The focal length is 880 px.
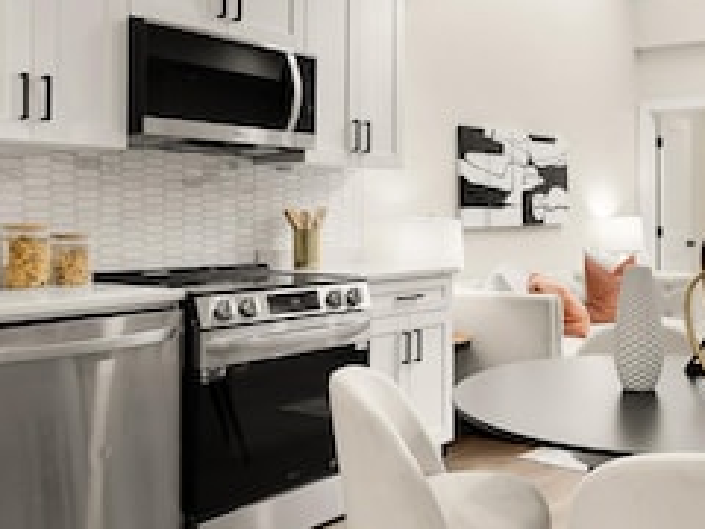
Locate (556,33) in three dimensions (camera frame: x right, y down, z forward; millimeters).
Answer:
(1440, -1631, 6008)

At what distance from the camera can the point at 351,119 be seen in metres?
4.06

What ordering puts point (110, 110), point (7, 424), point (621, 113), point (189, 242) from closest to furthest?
point (7, 424) < point (110, 110) < point (189, 242) < point (621, 113)

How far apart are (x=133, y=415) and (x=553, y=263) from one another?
370 centimetres

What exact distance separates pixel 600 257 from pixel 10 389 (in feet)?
14.0

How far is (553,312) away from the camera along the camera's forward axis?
4.41m

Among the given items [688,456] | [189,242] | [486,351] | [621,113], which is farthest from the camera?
[621,113]

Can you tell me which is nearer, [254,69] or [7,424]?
[7,424]

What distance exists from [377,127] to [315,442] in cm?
151

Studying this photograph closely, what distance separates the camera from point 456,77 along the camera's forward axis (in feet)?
17.1

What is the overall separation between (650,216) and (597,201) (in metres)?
0.87

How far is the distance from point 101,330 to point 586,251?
4.16 m

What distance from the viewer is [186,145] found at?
3.45 metres

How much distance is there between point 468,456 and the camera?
4.46 meters

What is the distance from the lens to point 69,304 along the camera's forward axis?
282cm

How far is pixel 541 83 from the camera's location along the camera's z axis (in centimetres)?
590

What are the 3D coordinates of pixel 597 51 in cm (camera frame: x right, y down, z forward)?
(188, -164, 648)

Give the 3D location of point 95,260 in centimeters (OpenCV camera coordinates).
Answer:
(-90, -3, 356)

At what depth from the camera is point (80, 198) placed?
11.5 ft

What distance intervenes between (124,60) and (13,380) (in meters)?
1.16

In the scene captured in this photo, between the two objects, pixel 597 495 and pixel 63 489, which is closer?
pixel 597 495

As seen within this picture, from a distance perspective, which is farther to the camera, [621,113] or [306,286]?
[621,113]

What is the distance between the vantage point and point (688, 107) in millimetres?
6751
